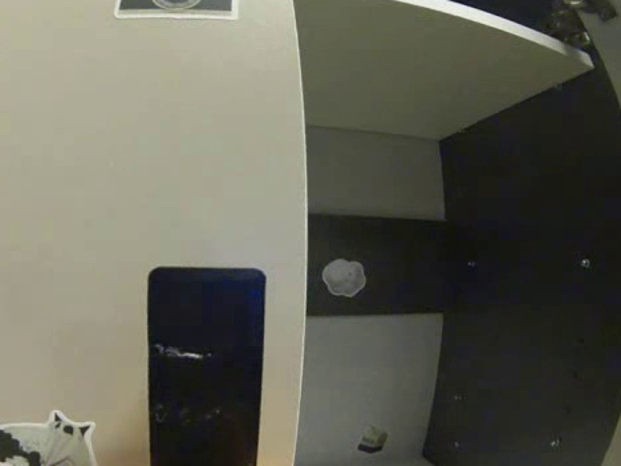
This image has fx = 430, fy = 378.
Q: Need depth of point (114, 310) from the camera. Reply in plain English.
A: 12.3 centimeters, roughly.
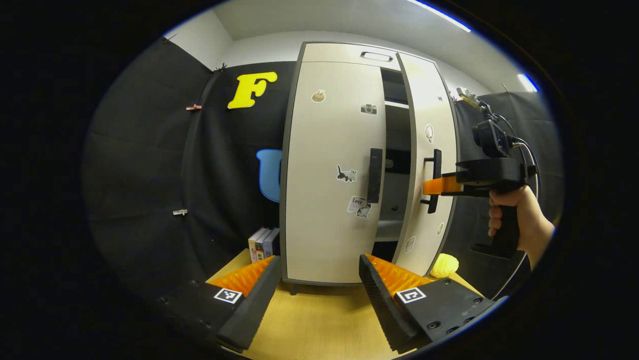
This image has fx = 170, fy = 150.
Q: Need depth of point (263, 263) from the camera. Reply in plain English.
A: 12.2 centimeters, roughly.
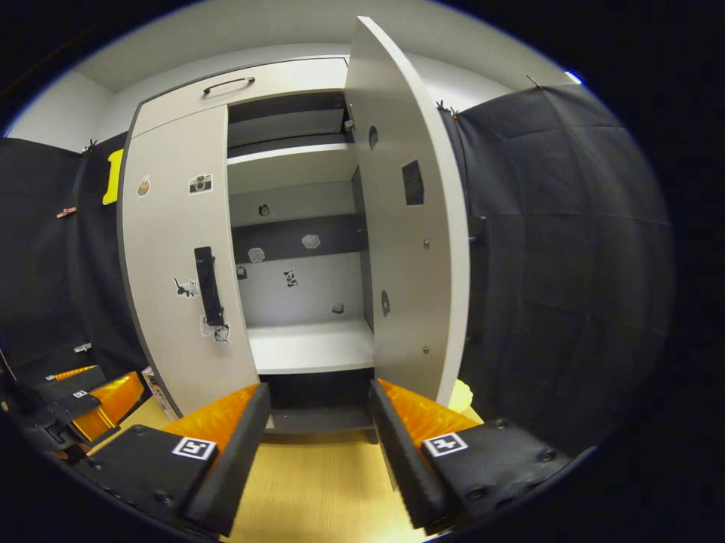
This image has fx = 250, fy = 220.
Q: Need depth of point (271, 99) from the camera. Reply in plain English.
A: 36.1 centimeters, roughly.
